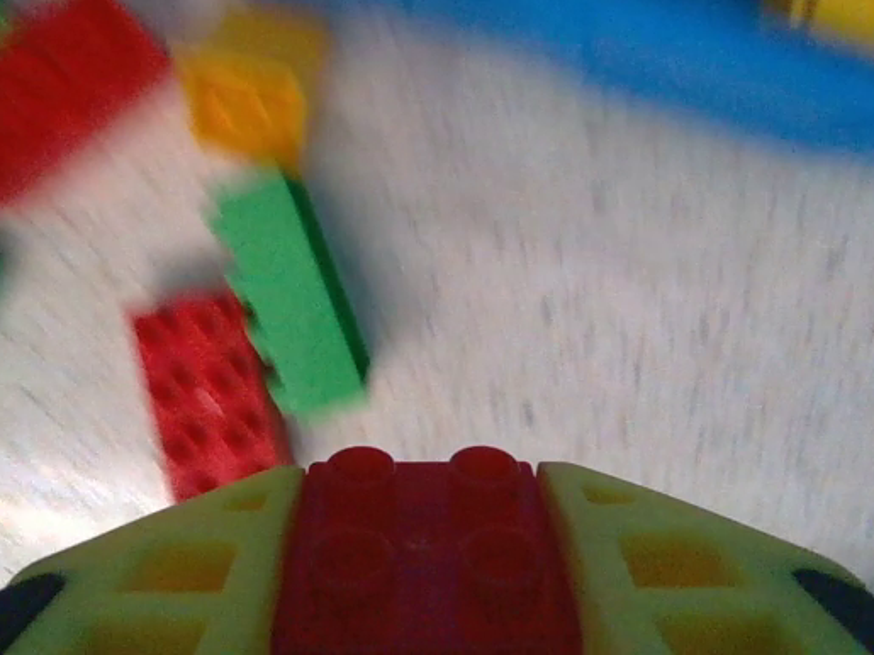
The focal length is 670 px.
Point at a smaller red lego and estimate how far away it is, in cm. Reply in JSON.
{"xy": [216, 416], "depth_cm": 18.1}
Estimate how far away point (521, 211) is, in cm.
19.8
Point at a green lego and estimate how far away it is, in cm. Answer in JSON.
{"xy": [284, 277], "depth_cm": 16.8}
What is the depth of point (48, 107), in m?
0.174
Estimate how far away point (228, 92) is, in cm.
17.5
